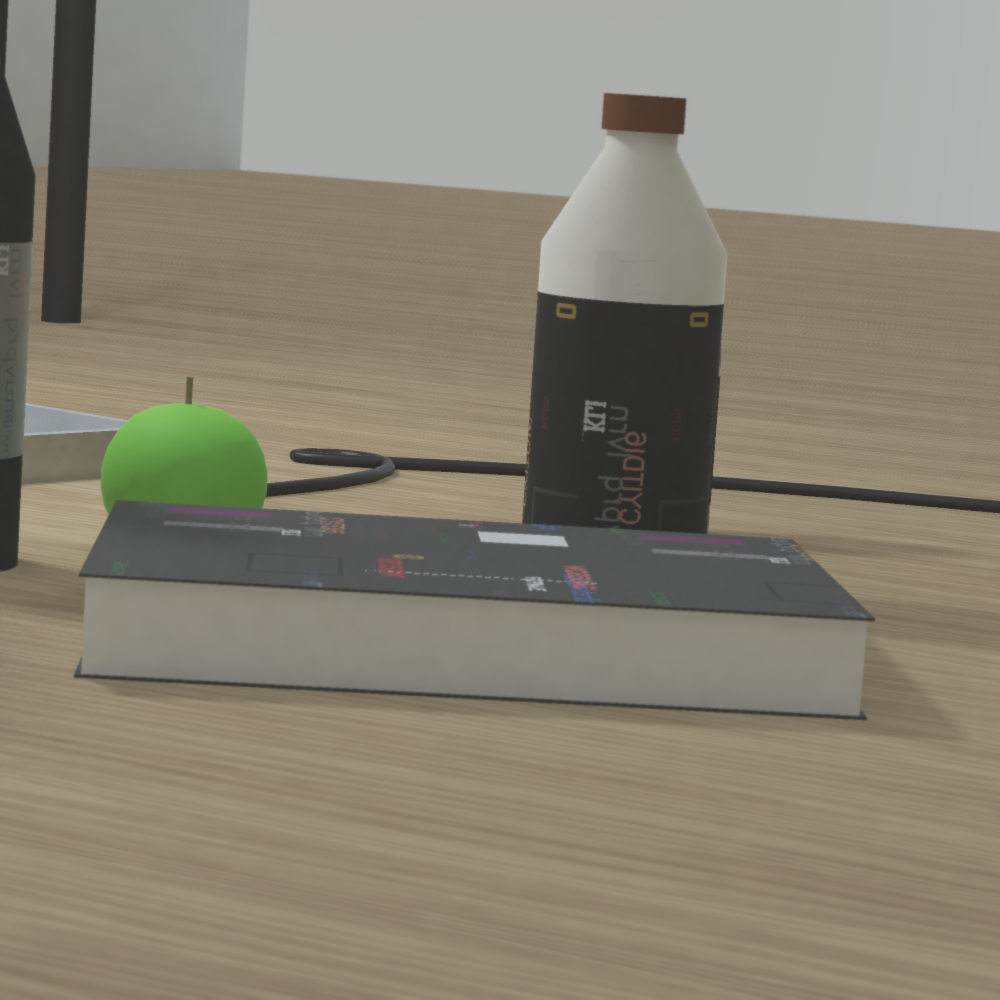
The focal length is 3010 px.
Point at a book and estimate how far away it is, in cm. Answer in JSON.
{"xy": [469, 611], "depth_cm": 88.2}
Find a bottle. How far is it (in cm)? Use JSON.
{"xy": [627, 337], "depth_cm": 106.2}
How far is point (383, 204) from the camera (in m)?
4.859
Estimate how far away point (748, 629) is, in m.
0.888
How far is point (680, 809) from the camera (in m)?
0.762
